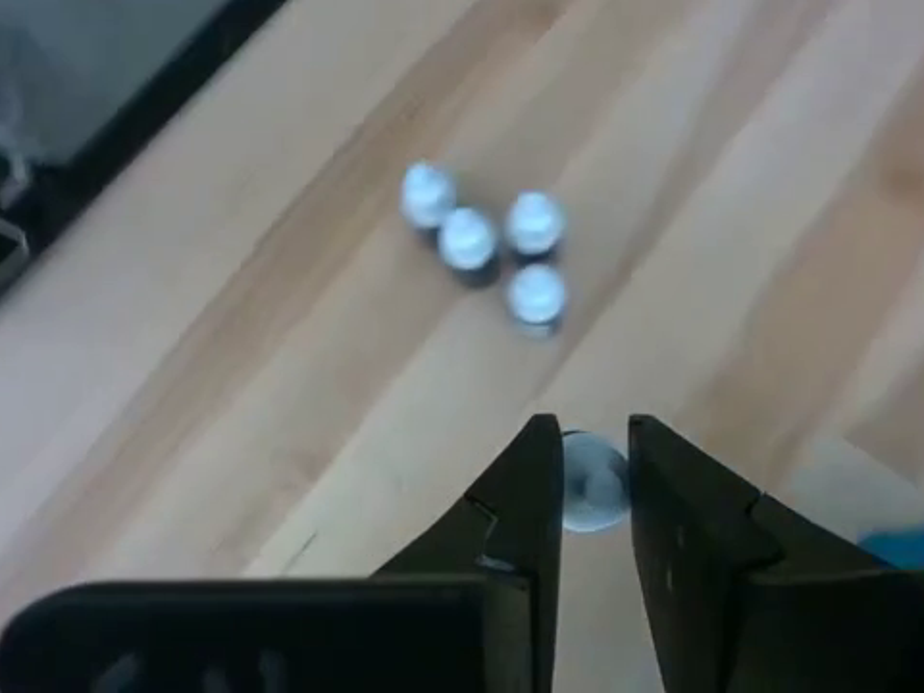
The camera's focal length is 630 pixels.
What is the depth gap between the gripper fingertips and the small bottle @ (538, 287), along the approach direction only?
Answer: 9.9 cm.
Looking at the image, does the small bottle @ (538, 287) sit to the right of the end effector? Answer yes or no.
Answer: No.
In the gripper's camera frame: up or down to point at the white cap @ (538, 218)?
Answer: Up.
